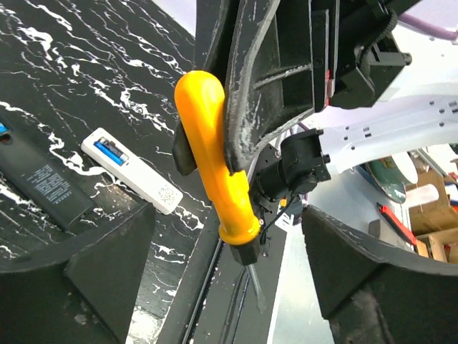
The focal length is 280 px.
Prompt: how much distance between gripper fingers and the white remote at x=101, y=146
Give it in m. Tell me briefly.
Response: Looks like 0.281 metres.

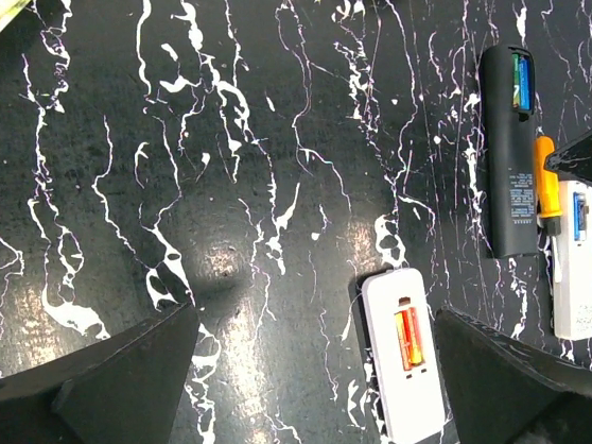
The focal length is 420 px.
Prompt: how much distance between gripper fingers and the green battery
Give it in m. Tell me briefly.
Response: Looks like 0.325 metres.

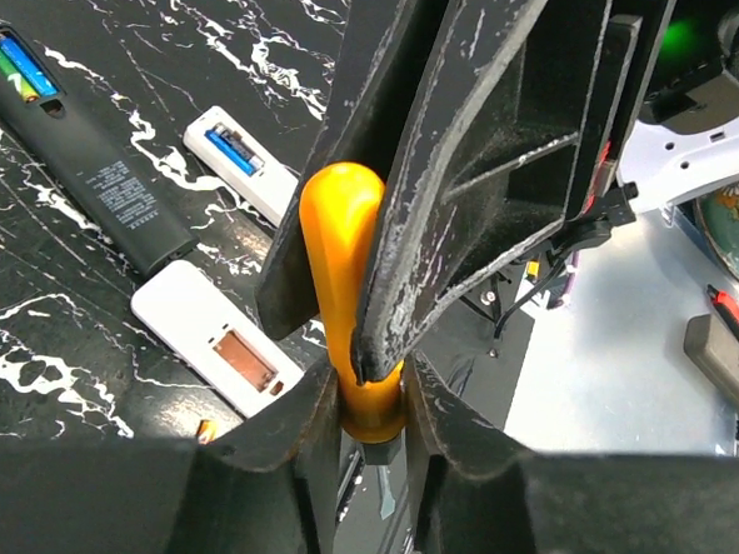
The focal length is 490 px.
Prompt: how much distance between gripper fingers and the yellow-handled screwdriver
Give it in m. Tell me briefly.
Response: Looks like 0.074 metres.

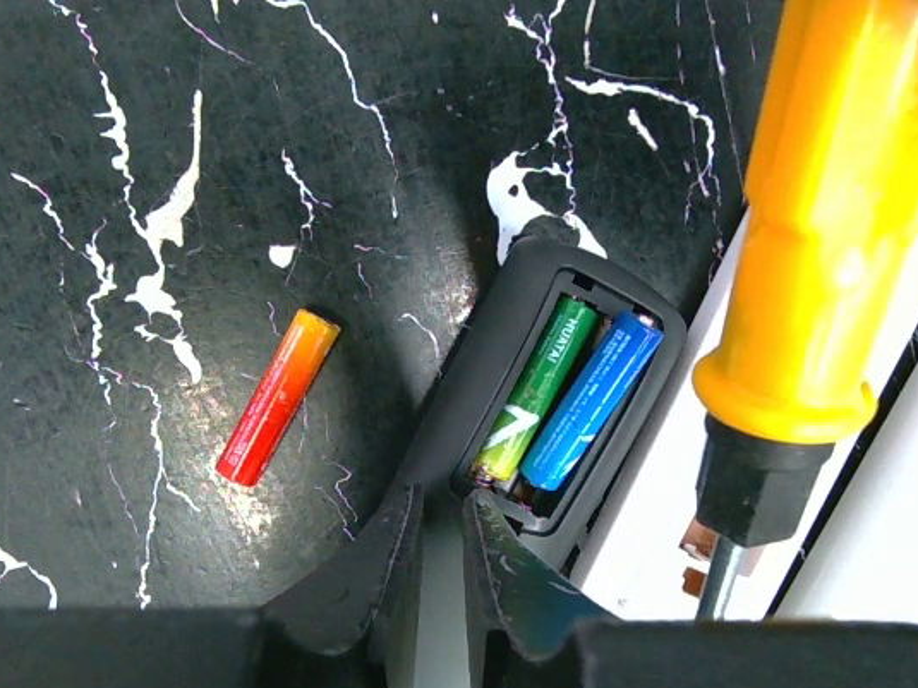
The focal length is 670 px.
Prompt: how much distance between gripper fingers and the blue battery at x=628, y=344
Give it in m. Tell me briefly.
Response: Looks like 0.054 metres.

